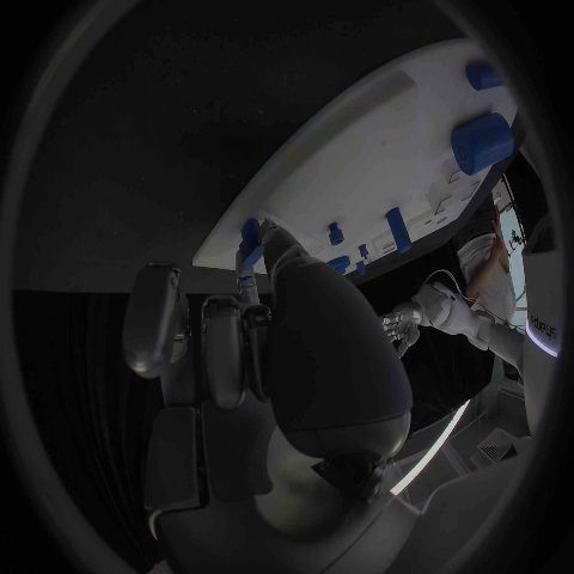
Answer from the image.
In camera coordinates, the surface at <354, 215> has a depth of 141 millimetres.
The distance between the lens and the surface at <203, 134> is 68 millimetres.
Relative to the camera, the surface at <226, 151> sits at a depth of 82 millimetres.
